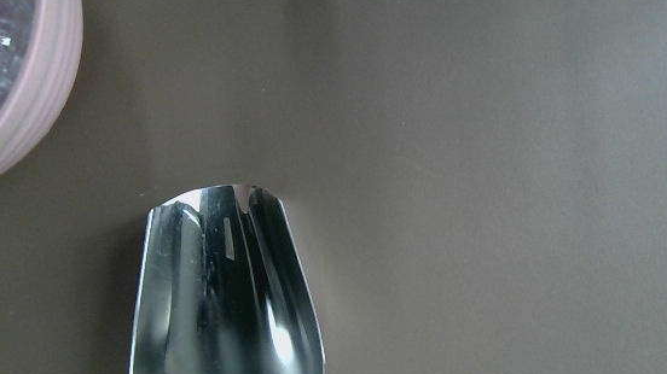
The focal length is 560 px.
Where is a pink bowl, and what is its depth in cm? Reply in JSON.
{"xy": [36, 100], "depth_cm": 22.9}
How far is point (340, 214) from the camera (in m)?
0.32
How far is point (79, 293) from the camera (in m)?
0.31
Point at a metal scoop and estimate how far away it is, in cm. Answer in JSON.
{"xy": [226, 369], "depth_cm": 29.5}
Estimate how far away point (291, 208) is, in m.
0.32
